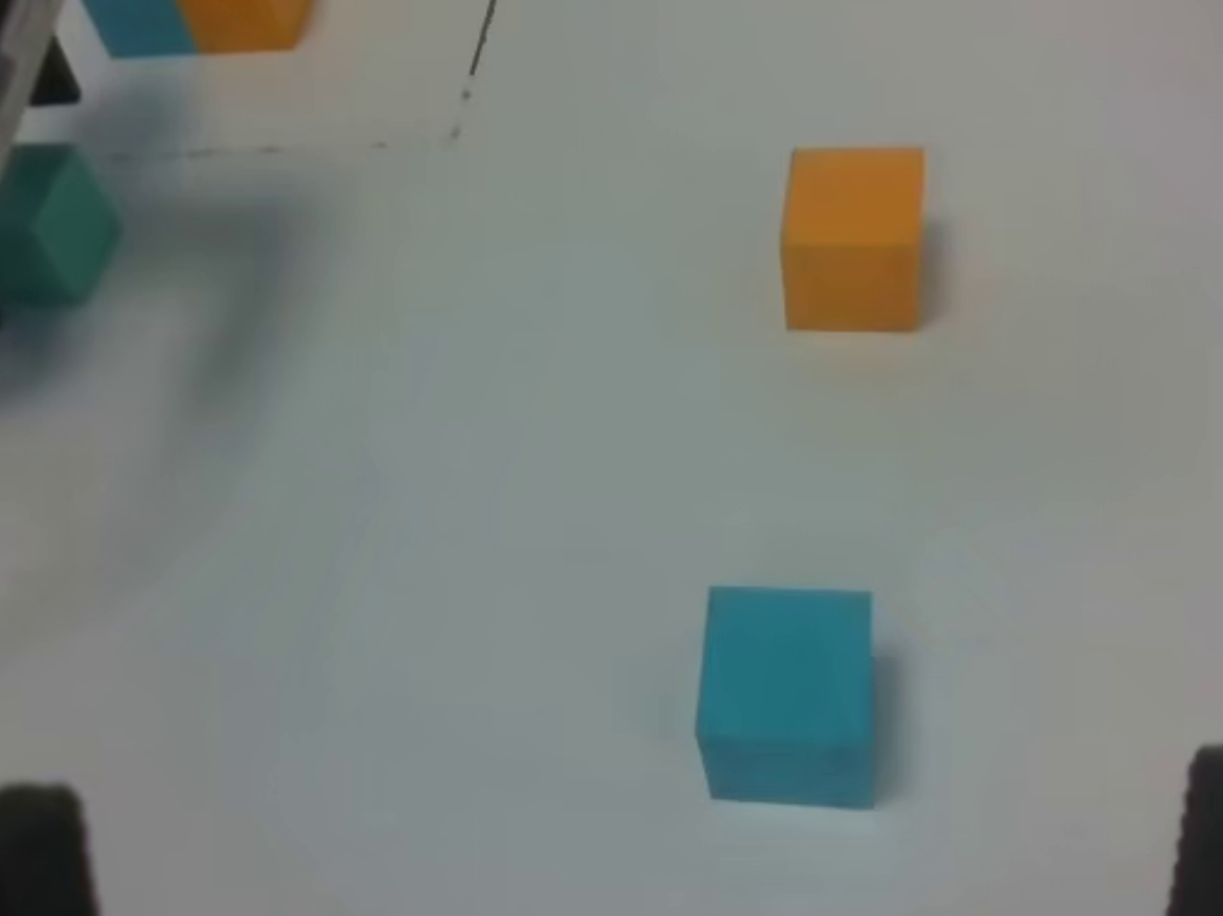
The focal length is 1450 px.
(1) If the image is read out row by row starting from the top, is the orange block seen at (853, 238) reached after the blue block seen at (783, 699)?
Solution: No.
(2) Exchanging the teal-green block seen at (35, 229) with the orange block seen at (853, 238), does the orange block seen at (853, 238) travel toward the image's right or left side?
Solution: Left.
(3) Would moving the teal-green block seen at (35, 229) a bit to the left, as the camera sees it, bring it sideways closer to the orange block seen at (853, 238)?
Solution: No.
